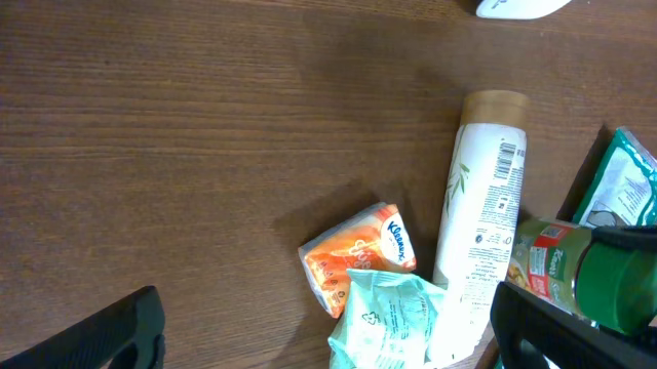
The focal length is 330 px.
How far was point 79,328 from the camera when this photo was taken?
6.7 centimetres

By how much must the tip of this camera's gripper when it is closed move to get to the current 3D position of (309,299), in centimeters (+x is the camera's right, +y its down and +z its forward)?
(-1.4, 5.0, 14.8)

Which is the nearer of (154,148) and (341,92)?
(154,148)

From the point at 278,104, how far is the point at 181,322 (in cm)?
16.0

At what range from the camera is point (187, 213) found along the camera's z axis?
217mm

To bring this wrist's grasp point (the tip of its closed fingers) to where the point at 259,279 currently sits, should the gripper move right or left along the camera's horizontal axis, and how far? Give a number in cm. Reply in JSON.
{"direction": "left", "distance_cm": 4.8}

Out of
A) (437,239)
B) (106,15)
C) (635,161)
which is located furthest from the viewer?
(635,161)

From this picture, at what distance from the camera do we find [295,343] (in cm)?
24.0

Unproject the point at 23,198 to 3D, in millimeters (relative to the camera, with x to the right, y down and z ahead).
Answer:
(-176, 7, 189)

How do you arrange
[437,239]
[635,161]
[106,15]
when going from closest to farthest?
1. [106,15]
2. [437,239]
3. [635,161]

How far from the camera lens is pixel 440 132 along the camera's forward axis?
27.9 centimetres

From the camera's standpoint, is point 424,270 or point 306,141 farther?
point 424,270

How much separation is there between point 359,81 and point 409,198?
10.0cm

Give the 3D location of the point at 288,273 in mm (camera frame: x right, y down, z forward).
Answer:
(-29, 63, 238)

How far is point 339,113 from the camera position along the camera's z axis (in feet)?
0.821

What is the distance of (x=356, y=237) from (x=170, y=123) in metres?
0.142

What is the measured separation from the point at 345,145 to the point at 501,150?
0.113m

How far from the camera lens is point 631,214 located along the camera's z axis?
324 mm

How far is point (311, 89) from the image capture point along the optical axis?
0.799 ft

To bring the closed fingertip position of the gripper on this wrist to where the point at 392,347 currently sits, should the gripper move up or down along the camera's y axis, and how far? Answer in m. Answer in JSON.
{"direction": "down", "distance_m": 0.072}

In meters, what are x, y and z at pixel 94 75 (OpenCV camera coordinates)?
(-0.143, -0.067, 0.201)

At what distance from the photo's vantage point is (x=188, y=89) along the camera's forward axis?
21.7cm

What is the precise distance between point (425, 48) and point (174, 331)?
0.924 feet

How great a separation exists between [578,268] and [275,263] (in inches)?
8.38

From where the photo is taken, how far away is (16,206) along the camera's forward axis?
7.42 inches

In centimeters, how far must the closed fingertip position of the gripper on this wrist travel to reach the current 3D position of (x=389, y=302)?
13.9

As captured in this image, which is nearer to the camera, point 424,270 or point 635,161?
point 424,270
